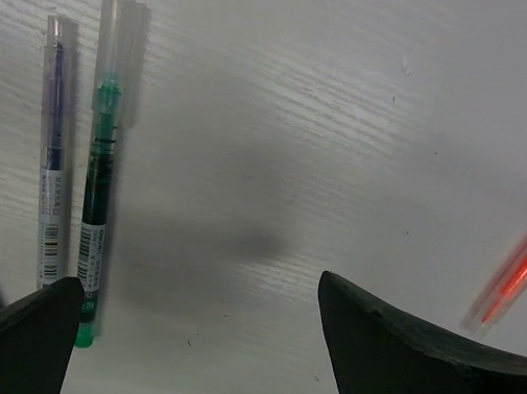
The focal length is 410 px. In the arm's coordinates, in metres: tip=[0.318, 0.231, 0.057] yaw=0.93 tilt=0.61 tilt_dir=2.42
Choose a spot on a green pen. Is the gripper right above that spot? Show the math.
Green pen: at (120, 11)
Going straight down, the gripper lands at: (197, 259)
Offset right in the picture ≈ -0.025 m
Offset up in the picture ≈ 0.095 m
Picture right, in the arm's axes = (cos(yaw), sin(yaw)) = (cos(0.93), sin(0.93)) = (0.598, 0.802)
Picture up, in the arm's axes = (-sin(yaw), cos(yaw)) = (-0.802, 0.598)
Move = offset right × picture right + offset up × picture up = -0.025 × (0.598, 0.802) + 0.095 × (-0.802, 0.598) = (-0.091, 0.037) m
New position = tip + move = (0.318, 0.231) + (-0.091, 0.037) = (0.227, 0.268) m
Distance to move = √((-0.091)² + 0.037²) = 0.098 m
Lined up (within 0.02 m)? 0.098 ≥ 0.02, so no
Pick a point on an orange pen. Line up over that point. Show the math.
Orange pen: at (494, 303)
Going straight down, the gripper lands at: (197, 259)
Offset right in the picture ≈ 0.140 m
Offset up in the picture ≈ -0.028 m
Picture right, in the arm's axes = (cos(yaw), sin(yaw)) = (cos(0.93), sin(0.93)) = (0.598, 0.802)
Picture up, in the arm's axes = (-sin(yaw), cos(yaw)) = (-0.802, 0.598)
Move = offset right × picture right + offset up × picture up = 0.140 × (0.598, 0.802) + (-0.028) × (-0.802, 0.598) = (0.106, 0.096) m
New position = tip + move = (0.318, 0.231) + (0.106, 0.096) = (0.424, 0.327) m
Distance to move = √(0.106² + 0.096²) = 0.143 m
Lined up already (within 0.02 m)? 0.143 ≥ 0.02, so no
